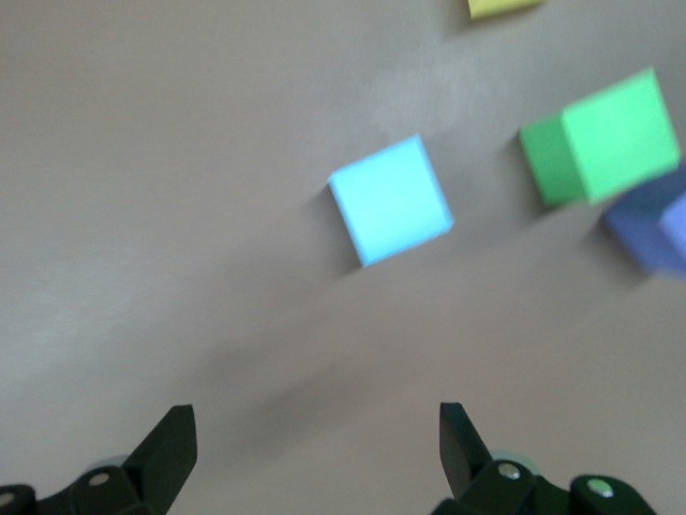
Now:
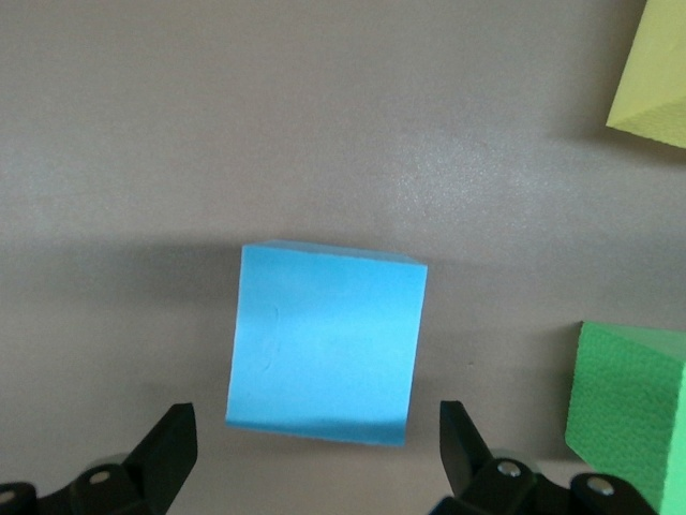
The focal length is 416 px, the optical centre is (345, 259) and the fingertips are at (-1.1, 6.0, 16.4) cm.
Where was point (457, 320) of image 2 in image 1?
[451, 167]
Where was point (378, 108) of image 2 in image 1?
[345, 76]
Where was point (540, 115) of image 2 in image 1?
[433, 30]
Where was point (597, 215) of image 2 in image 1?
[493, 70]
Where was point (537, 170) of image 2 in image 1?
[448, 62]
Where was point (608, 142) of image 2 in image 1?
[477, 25]
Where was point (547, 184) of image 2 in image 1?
[457, 67]
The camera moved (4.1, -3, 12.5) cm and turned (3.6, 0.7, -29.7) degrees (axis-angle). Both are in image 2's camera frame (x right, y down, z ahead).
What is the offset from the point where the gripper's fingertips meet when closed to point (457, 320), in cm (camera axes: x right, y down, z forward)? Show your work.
Match in image 1: (451, 167)
Lens distortion: small
Corrected for the turn = (451, 167) rotated by (-3.6, -0.7, 29.7) degrees = (470, 255)
Disparity in y = 255 − 320 = -65 px
Pixels from centre = 255 − 259 = -4 px
Depth = (focal length × move down − pixels from centre × move ahead) / disparity = (416 × (-3) − (-4) × 12.5) / (-65) = (-1248 − (-50)) / (-65) = -1198 / (-65) = 18.4 cm
Right of the camera = (x − centre x) × depth / focal length = (457 − 345) × 18.4 / 416 = 5.0 cm
Down from the camera = (y − centre y) × depth / focal length = (320 − 259) × 18.4 / 416 = 2.7 cm
Offset = (right, down, depth) − fingertips = (5.0, 2.7, 18.4) − (-1.1, 6.0, 16.4) = (6.1, -3.3, 2.0) cm
Between the fingers? no
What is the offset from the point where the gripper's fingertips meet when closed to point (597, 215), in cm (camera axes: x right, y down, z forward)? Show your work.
Match in image 1: (493, 70)
Lens distortion: small
Corrected for the turn = (493, 70) rotated by (-3.6, -0.7, 29.7) degrees = (550, 194)
Disparity in x = 550 − 597 = -47 px
Pixels from centre = 550 − 345 = 205 px
Depth = (focal length × move right − pixels from centre × move ahead) / disparity = (416 × 4.1 − 205 × 12.5) / (-47) = (1705.6 − 2562.5) / (-47) = -856.9 / (-47) = 18.2 cm
Right of the camera = (x − centre x) × depth / focal length = (597 − 345) × 18.2 / 416 = 11.0 cm
Down from the camera = (y − centre y) × depth / focal length = (215 − 259) × 18.2 / 416 = -1.9 cm
Offset = (right, down, depth) − fingertips = (11.0, -1.9, 18.2) − (-1.1, 6.0, 16.4) = (12.1, -7.9, 1.8) cm
Between the fingers? no
